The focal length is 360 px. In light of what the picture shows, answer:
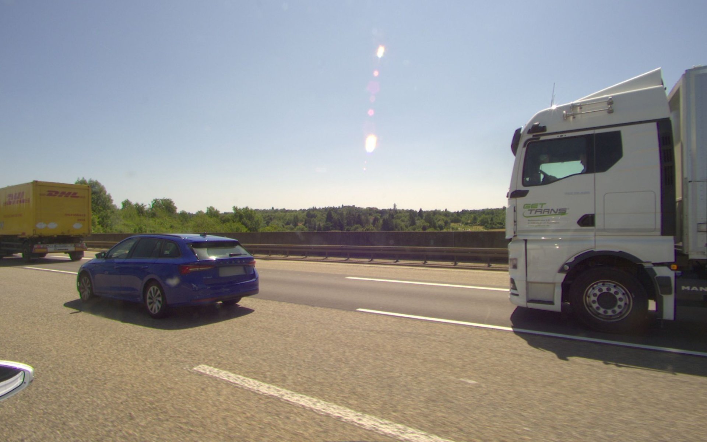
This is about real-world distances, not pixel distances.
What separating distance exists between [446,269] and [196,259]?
1043 centimetres

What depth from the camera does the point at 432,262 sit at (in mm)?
15760

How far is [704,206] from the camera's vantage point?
189 inches

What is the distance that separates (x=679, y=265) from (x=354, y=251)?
516 inches

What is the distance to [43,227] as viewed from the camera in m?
18.4

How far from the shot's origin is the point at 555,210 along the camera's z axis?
19.0 feet

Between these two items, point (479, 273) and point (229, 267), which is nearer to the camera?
point (229, 267)

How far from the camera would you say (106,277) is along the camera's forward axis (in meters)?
7.24

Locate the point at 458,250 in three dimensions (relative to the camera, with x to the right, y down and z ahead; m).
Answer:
(4.26, 0.88, 14.72)

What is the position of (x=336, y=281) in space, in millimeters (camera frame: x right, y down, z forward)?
(-542, 1576, 11016)

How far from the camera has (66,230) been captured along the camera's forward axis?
19161mm

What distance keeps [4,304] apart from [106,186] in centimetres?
6348

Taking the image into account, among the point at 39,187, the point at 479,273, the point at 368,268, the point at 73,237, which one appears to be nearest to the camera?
the point at 479,273

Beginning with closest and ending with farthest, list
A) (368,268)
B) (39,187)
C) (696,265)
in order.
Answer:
1. (696,265)
2. (368,268)
3. (39,187)

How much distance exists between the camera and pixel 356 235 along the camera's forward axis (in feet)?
61.3

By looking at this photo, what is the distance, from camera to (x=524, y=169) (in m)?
6.08

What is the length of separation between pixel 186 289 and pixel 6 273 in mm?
12451

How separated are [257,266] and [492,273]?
9100 mm

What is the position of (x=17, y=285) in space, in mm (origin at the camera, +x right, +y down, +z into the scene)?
(-9434, 1553, 10122)

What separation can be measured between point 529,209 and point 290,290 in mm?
5990

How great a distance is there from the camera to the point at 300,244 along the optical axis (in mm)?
20650

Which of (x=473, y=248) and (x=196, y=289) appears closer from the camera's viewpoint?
(x=196, y=289)

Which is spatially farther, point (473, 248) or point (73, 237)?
point (73, 237)
